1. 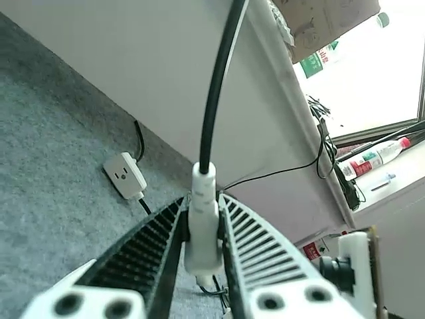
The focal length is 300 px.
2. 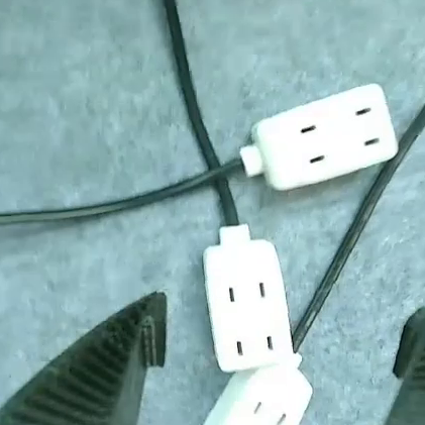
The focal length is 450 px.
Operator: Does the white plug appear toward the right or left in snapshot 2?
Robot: right
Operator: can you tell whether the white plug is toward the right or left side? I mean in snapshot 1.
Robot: left
